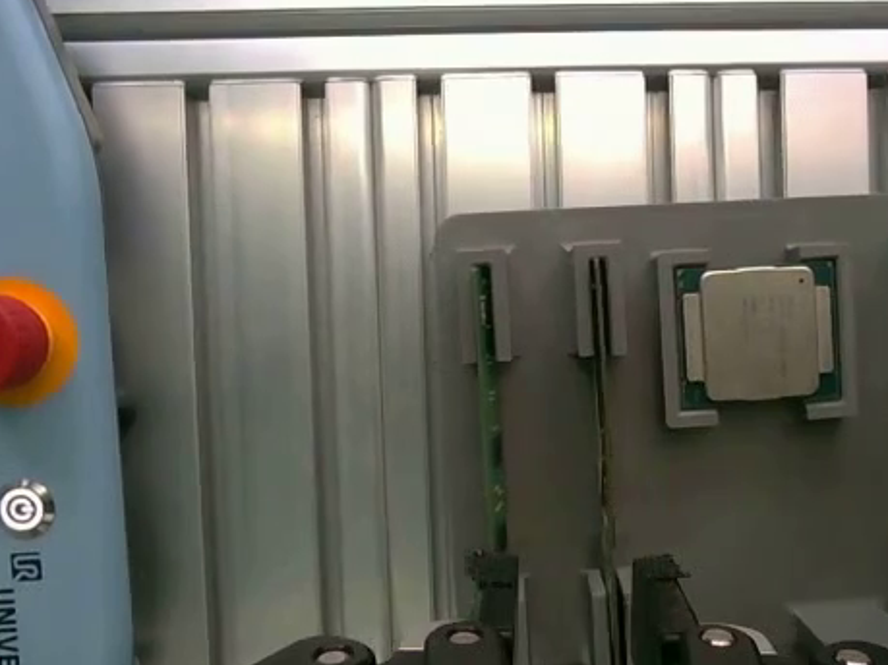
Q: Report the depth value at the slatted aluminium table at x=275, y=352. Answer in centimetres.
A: 26.3 centimetres
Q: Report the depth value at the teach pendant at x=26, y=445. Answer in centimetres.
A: 22.3 centimetres
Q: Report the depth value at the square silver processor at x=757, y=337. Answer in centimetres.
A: 24.8 centimetres
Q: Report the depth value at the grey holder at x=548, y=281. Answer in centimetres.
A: 25.9 centimetres
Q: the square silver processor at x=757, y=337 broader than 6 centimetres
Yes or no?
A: no
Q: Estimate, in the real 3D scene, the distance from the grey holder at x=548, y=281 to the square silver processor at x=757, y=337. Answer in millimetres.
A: 72 millimetres
